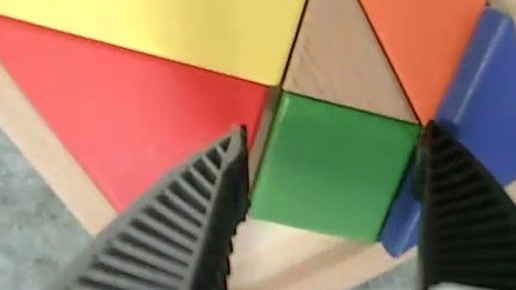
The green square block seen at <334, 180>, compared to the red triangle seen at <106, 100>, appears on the right side in the image.
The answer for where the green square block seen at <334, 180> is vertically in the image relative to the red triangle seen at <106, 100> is down.
